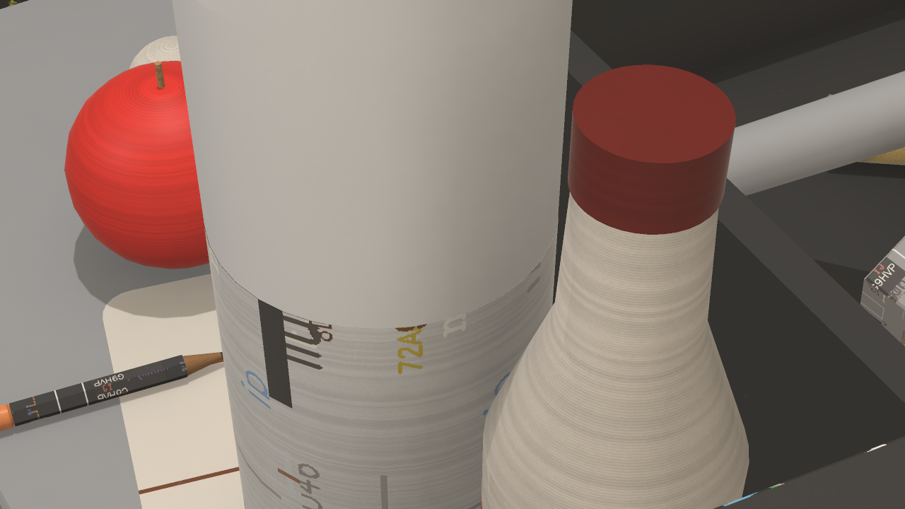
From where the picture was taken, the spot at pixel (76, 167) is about 0.548 m away.
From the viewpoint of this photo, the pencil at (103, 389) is 0.529 m away.
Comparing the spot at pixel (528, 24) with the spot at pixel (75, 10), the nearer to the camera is the spot at pixel (528, 24).
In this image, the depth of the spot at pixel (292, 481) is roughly 0.392 m.
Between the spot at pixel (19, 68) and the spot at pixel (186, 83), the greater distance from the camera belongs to the spot at pixel (19, 68).
